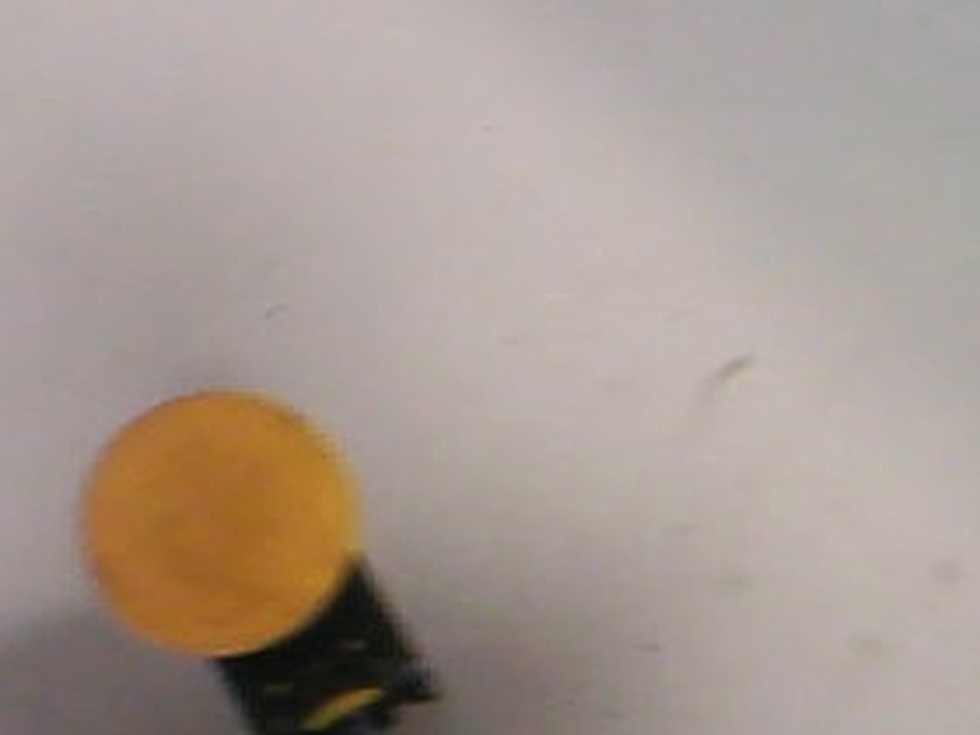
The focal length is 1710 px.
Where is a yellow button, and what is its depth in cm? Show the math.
Position in the image: (222, 502)
Endpoints: (98, 584), (342, 462)
Apparent size = √((342 - 98)² + (584 - 462)²) = 273 px
Actual size ≈ 3.4 cm
Depth = focal length × actual size / apparent size = 1710 × 3.4 / 273 = 21.3 cm
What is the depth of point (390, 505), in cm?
29.0
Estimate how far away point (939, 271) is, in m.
0.30
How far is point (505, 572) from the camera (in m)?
0.29
